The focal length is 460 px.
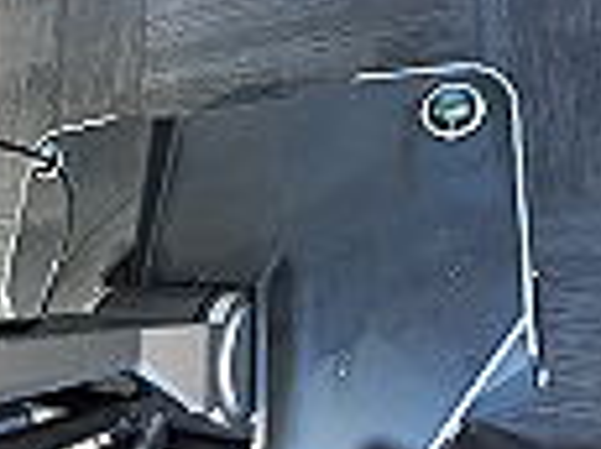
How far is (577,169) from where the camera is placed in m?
0.68

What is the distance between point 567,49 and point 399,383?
55.6cm

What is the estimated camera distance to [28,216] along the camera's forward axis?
2.039 ft

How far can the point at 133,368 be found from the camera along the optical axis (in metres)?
0.31

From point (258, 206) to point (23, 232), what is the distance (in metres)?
0.36

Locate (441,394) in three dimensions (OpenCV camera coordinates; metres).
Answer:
(0.119, 0.146, 0.412)

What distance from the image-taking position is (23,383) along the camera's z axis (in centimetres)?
22.4

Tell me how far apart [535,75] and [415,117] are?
0.34 m

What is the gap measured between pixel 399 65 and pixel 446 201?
398mm

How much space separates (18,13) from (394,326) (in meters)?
1.20

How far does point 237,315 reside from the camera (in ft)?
1.35

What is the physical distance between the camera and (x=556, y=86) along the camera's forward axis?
69.9 cm

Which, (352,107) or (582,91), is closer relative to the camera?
(352,107)

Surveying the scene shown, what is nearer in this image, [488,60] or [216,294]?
[216,294]

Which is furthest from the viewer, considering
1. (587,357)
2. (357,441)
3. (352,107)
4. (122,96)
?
(122,96)

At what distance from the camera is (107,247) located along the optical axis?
559mm

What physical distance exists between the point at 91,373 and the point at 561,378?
0.62m

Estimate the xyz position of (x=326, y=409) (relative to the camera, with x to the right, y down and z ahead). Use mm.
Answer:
(23, 173, 434)

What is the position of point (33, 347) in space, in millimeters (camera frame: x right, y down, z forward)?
(-145, 68, 231)

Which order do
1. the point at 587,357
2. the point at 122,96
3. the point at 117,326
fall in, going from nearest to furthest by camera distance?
1. the point at 117,326
2. the point at 587,357
3. the point at 122,96

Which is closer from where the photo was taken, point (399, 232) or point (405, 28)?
point (399, 232)

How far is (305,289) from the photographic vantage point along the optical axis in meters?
0.47

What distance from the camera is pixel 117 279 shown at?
53.8cm
